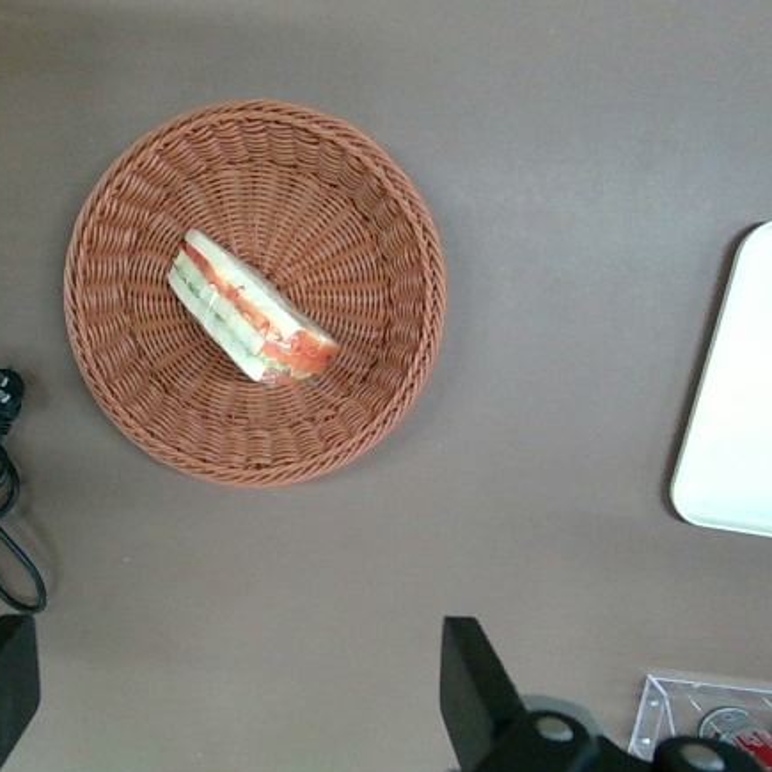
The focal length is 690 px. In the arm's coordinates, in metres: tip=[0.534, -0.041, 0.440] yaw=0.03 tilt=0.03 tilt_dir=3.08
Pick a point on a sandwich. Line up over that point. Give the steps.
Sandwich: at (249, 306)
Spot straight below the gripper: (294, 386)
Error right in the picture ≈ -0.028 m
Error up in the picture ≈ 0.070 m
Picture right, in the arm's axes = (cos(yaw), sin(yaw)) = (cos(0.03), sin(0.03)) = (1.000, 0.030)
Picture up, in the arm's axes = (-sin(yaw), cos(yaw)) = (-0.030, 1.000)
Move = error right × picture right + error up × picture up = -0.028 × (1.000, 0.030) + 0.070 × (-0.030, 1.000) = (-0.030, 0.069) m
Goal = tip + move = (0.534, -0.041) + (-0.030, 0.069) = (0.504, 0.028) m
Length of the move = √((-0.030)² + 0.069²) = 0.075 m
Lined up before moving (within 0.02 m)? 0.075 ≥ 0.02, so no
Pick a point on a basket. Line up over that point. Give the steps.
Basket: at (354, 204)
Spot straight below the gripper: (294, 386)
Error right in the picture ≈ 0.049 m
Error up in the picture ≈ 0.148 m
Picture right, in the arm's axes = (cos(yaw), sin(yaw)) = (cos(0.03), sin(0.03)) = (1.000, 0.030)
Picture up, in the arm's axes = (-sin(yaw), cos(yaw)) = (-0.030, 1.000)
Move = error right × picture right + error up × picture up = 0.049 × (1.000, 0.030) + 0.148 × (-0.030, 1.000) = (0.045, 0.149) m
Goal = tip + move = (0.534, -0.041) + (0.045, 0.149) = (0.579, 0.108) m
Length of the move = √(0.045² + 0.149²) = 0.156 m
Lined up before moving (within 0.02 m)? 0.156 ≥ 0.02, so no
